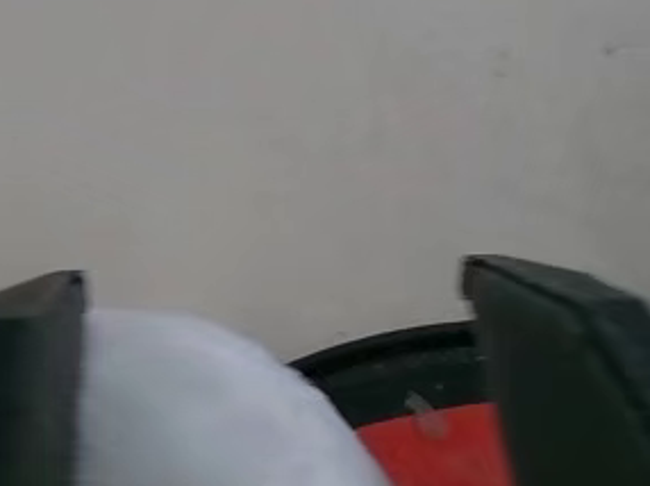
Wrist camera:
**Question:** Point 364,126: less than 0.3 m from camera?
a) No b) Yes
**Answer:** b

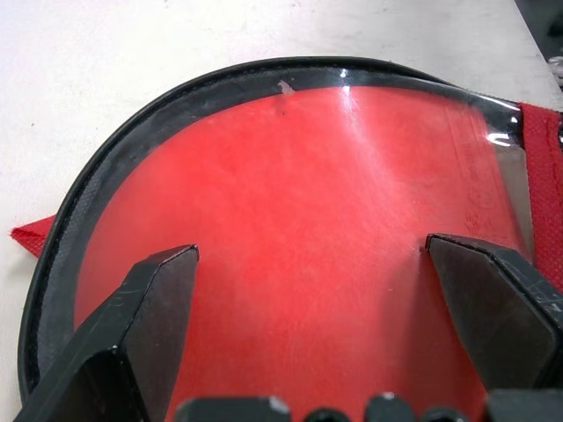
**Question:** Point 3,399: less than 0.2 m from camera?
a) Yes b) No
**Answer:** a

